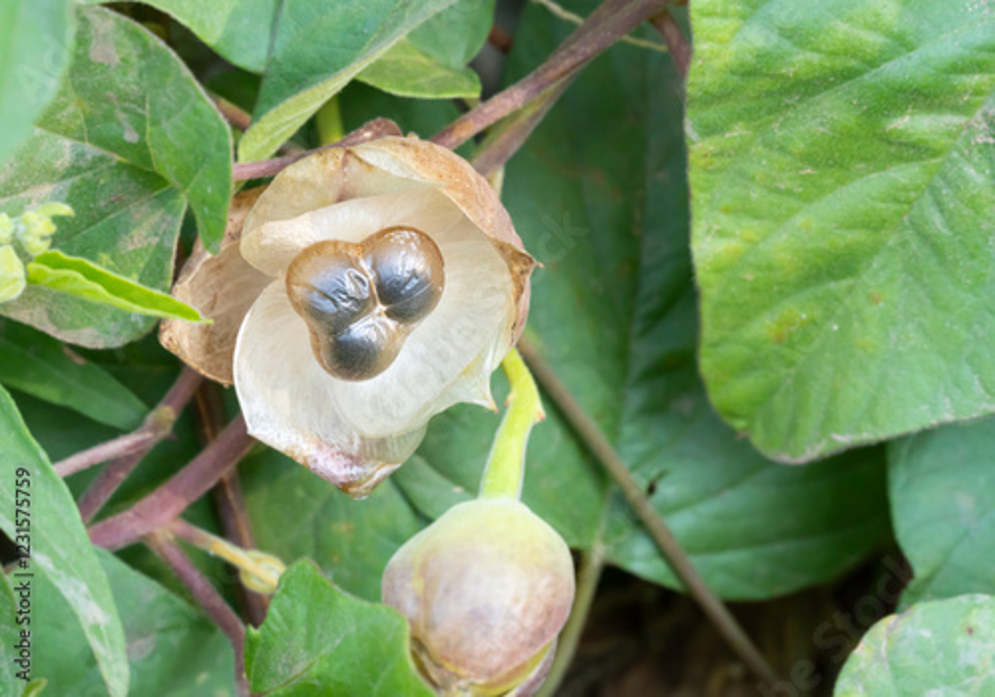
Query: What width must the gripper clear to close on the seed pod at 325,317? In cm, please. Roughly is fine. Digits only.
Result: 3
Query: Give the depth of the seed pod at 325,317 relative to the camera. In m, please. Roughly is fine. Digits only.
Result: 0.14
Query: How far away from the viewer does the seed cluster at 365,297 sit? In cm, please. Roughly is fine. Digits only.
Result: 14
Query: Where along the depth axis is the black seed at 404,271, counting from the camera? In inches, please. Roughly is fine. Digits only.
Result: 6
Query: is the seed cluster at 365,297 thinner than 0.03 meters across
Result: Yes.
